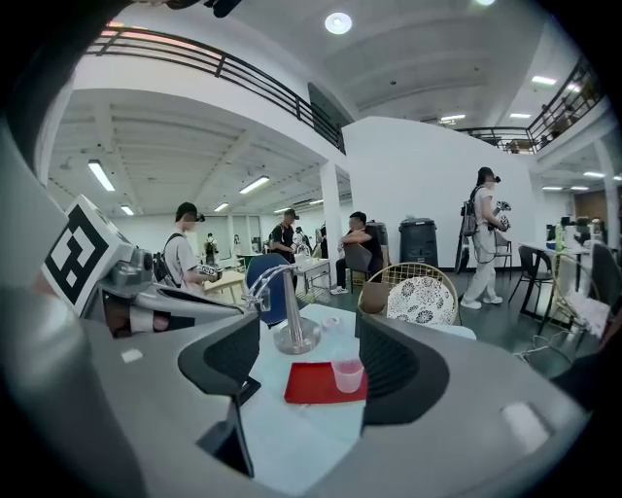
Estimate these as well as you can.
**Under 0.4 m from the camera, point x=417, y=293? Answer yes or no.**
no

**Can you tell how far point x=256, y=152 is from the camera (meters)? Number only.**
2.34

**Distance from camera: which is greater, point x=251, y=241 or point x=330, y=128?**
point x=251, y=241

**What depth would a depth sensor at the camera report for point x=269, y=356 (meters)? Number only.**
0.35

